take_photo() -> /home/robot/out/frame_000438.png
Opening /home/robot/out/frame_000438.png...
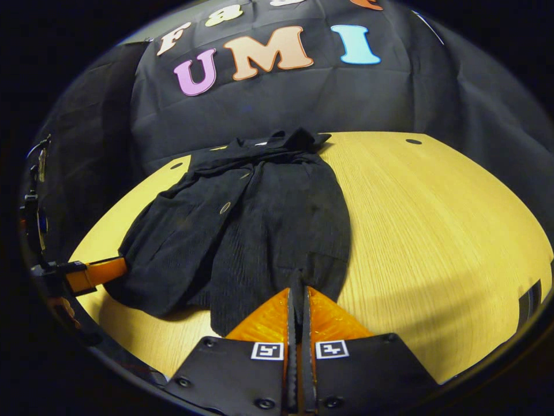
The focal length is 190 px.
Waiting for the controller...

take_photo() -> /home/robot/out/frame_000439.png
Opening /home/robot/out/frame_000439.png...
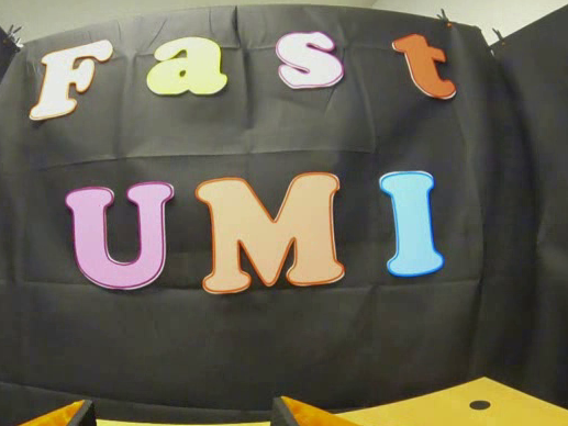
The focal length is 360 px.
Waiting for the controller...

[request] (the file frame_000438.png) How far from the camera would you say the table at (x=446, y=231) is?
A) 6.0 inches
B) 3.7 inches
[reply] A) 6.0 inches
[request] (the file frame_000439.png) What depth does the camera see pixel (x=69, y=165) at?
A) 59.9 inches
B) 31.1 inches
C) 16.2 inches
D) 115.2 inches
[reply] B) 31.1 inches
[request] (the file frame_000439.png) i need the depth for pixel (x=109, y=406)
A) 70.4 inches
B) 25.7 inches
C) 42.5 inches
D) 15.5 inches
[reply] B) 25.7 inches
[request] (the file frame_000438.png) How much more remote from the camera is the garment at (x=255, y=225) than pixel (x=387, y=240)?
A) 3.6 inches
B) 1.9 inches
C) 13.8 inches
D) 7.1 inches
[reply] B) 1.9 inches
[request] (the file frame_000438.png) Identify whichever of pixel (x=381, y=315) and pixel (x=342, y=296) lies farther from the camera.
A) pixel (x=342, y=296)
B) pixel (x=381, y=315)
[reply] A) pixel (x=342, y=296)
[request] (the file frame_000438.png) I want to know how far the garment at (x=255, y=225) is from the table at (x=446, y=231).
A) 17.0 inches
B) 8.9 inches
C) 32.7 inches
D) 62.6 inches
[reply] B) 8.9 inches
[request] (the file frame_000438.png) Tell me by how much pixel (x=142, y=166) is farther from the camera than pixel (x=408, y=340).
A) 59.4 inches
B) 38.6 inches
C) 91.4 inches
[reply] B) 38.6 inches
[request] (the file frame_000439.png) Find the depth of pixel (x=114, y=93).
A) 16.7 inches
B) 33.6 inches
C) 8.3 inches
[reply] B) 33.6 inches
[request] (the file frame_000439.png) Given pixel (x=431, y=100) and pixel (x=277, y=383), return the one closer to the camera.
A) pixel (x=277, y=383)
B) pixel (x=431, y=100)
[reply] A) pixel (x=277, y=383)
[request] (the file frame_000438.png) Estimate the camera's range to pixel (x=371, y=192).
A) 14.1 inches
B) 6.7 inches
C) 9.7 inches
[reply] C) 9.7 inches
